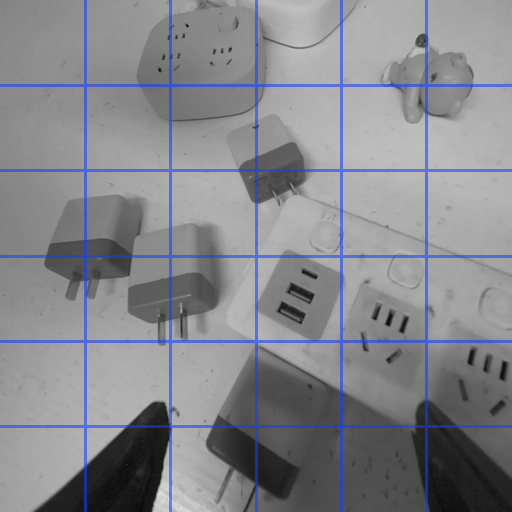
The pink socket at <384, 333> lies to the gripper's right.
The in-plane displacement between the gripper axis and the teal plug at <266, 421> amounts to 1 centimetre left and 3 centimetres down.
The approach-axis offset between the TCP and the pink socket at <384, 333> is 4 centimetres.
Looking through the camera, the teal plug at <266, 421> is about 12 centimetres away.
